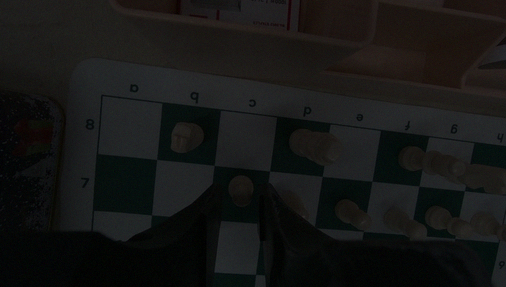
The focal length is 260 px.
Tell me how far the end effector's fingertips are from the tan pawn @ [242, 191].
about 1.3 cm
